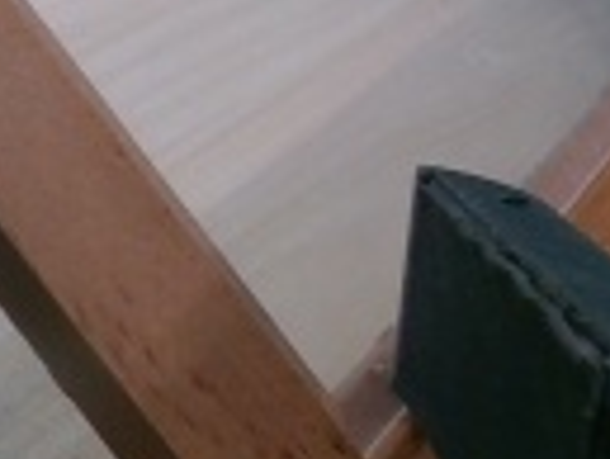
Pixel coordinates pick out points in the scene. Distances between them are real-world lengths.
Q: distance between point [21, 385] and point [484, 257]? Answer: Approx. 8.5 cm.
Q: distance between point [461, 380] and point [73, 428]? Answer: Approx. 7.6 cm.
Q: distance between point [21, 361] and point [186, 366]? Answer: Approx. 7.0 cm.
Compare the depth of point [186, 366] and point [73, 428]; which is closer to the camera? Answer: Point [186, 366].
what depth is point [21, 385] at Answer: Approx. 14.7 cm.
